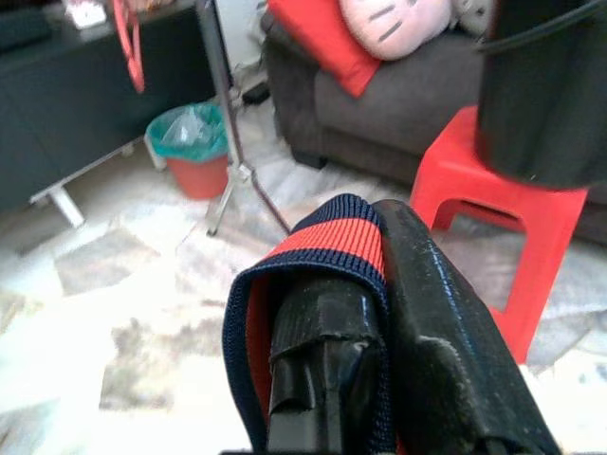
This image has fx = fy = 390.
[request] Say which is more distant from the camera: the spot at (346,200) or the spot at (48,308). Use a full sentence.
[reply] Between the spot at (346,200) and the spot at (48,308), the more distant from the lens is the spot at (48,308).
[request] What is the depth value of the spot at (533,325)? Report lengths in centimetres. Use a full sentence.
[reply] The distance from the camera to the spot at (533,325) comes out to 80.3 centimetres.
[request] Check if the spot at (87,299) is closer to camera than the spot at (388,267). Yes or no?
[reply] No
